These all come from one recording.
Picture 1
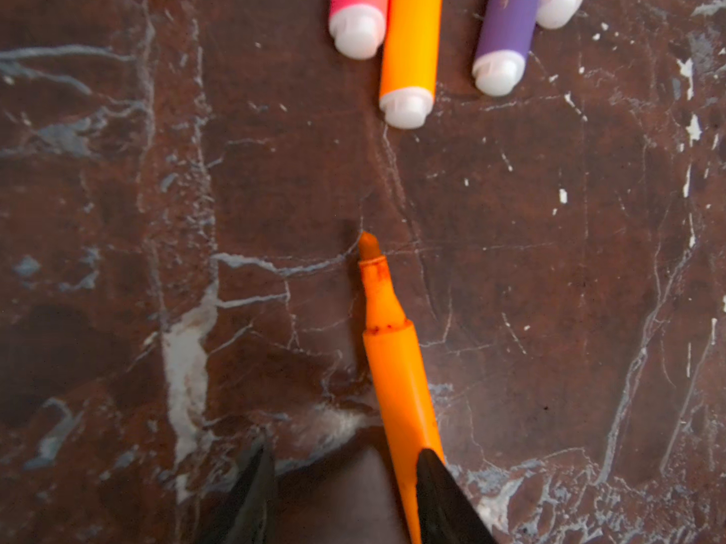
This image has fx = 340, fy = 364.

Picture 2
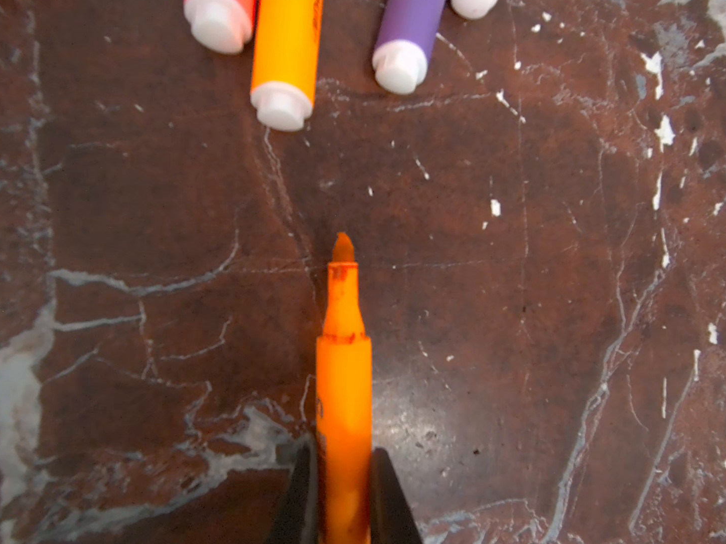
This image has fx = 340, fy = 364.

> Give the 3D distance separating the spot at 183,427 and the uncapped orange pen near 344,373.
46mm
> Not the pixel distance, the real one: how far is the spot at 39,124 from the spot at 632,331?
197mm
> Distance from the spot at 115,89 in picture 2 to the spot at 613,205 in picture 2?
163mm
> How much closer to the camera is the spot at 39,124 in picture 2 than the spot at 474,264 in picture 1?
44mm
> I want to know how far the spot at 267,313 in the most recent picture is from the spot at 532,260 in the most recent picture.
90mm
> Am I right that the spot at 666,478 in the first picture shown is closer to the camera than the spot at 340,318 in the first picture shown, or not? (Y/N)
N
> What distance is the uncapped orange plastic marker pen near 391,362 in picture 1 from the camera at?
93mm
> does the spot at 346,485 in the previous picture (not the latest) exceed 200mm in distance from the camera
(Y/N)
N
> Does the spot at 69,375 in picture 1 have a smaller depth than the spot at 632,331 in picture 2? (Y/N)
Y
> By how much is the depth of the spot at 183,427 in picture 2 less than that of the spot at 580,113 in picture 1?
48mm
